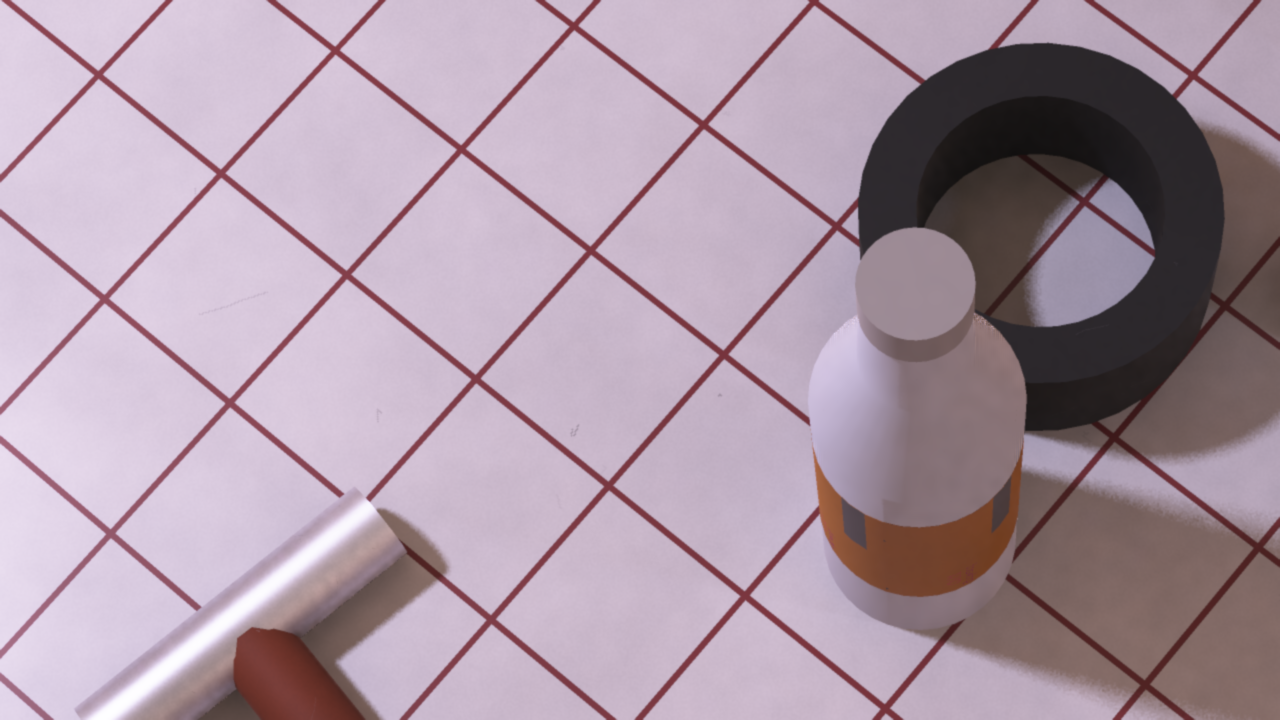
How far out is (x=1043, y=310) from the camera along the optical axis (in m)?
1.11

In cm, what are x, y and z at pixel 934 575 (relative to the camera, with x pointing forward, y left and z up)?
(102.1, -8.6, -6.3)

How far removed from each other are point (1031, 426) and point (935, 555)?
0.11m

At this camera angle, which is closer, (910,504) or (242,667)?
(910,504)

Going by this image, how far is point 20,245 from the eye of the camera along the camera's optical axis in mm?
1146

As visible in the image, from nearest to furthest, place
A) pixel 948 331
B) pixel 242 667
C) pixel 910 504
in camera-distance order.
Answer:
pixel 948 331
pixel 910 504
pixel 242 667

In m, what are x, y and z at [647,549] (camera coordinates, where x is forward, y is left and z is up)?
(1.096, -0.002, -0.060)

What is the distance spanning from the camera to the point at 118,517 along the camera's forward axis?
3.652 ft

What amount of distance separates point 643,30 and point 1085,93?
15.7cm

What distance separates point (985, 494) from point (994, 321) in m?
0.11

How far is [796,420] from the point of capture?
1105mm

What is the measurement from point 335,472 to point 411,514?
0.03 meters

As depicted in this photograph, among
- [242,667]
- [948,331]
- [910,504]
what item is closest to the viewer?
[948,331]

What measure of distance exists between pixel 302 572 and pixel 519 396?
0.308 feet

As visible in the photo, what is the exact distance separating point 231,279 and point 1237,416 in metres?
0.33

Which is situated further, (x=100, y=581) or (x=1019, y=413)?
(x=100, y=581)

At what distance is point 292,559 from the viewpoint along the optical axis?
107.7cm

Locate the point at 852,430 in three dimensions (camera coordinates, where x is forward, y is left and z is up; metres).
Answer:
(0.938, -0.057, -0.019)

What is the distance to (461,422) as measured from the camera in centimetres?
111.4

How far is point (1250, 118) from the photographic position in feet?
3.69

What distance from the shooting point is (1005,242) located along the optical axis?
1.12m

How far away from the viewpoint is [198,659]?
1068 mm
